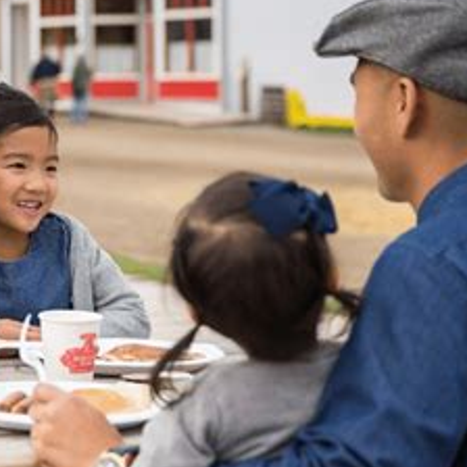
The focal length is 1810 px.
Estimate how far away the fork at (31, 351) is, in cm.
369.4
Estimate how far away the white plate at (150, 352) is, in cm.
370.9
